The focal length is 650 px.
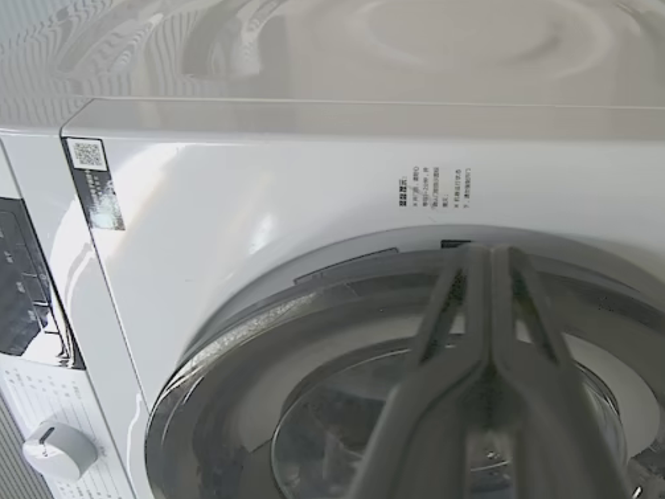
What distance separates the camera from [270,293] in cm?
41.1

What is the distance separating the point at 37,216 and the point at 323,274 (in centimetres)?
18.4

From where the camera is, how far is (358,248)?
39.9 cm

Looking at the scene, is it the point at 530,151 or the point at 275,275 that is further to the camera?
the point at 275,275

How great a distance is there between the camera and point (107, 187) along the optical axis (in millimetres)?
413

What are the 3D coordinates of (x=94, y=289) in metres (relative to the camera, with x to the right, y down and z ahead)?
(-0.152, 0.023, 0.465)

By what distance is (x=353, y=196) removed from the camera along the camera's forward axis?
39.0 cm

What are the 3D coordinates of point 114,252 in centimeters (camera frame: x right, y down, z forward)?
(-13.4, -0.1, 44.3)

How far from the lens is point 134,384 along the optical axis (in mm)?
513

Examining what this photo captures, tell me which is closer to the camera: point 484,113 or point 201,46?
point 484,113

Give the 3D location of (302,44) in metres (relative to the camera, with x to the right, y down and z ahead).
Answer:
(-0.023, -0.155, 0.483)

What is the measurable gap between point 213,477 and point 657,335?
321 millimetres

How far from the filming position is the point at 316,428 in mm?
510

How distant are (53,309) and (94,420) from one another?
11.1 cm

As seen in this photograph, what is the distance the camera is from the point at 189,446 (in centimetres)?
47.2

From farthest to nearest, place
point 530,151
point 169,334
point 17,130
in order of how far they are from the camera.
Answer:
point 169,334
point 17,130
point 530,151

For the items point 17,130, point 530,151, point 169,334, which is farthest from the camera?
point 169,334

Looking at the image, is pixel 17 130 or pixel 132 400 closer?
pixel 17 130

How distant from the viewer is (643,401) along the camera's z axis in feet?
1.37

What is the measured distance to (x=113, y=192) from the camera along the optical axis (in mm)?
415

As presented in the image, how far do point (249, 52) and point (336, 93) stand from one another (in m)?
0.10

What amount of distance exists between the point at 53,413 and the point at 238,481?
0.16m

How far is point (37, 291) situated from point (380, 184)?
9.80 inches
